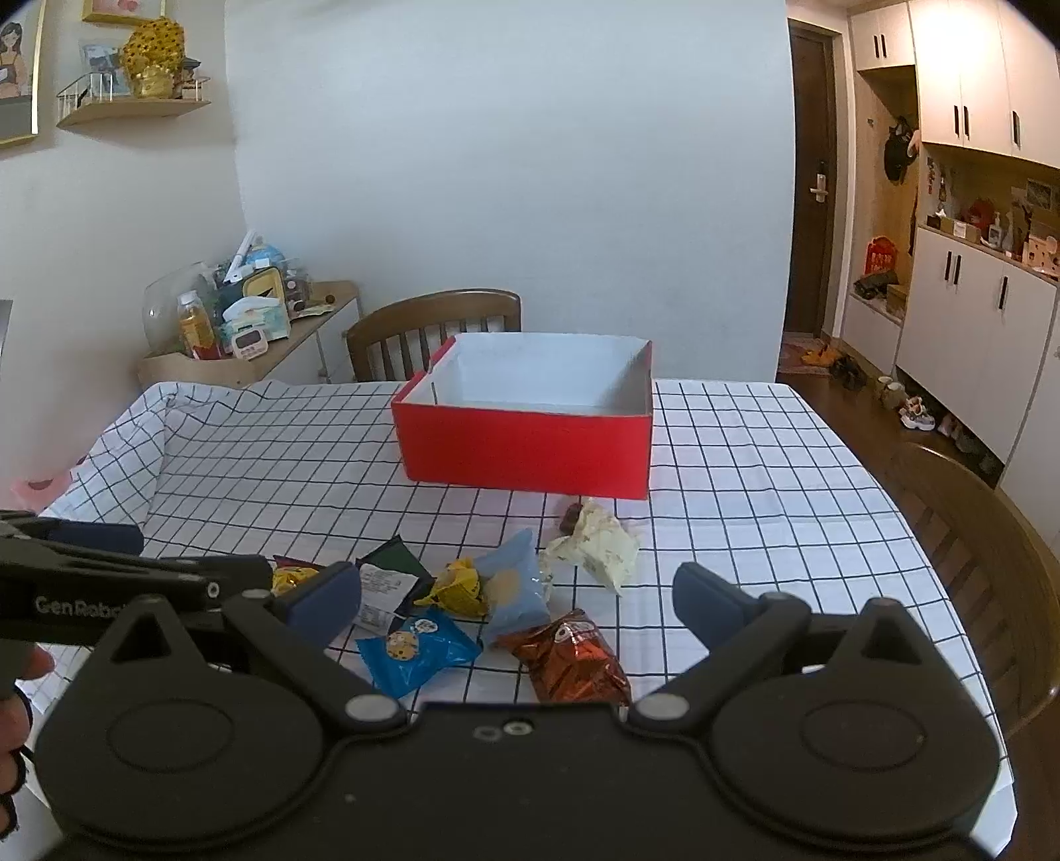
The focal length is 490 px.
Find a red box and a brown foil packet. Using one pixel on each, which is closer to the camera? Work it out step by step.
Red box: pixel (531, 384), depth ≈ 70.2 cm
Brown foil packet: pixel (572, 665), depth ≈ 31.1 cm
Comparison: 31.1 < 70.2
Closer to the camera: brown foil packet
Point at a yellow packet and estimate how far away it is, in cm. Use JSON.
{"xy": [458, 587], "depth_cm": 39.0}
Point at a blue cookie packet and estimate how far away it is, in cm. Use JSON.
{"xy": [428, 644], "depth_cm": 35.0}
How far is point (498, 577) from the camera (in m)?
0.391
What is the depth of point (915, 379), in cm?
193.2
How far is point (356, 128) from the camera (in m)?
1.085
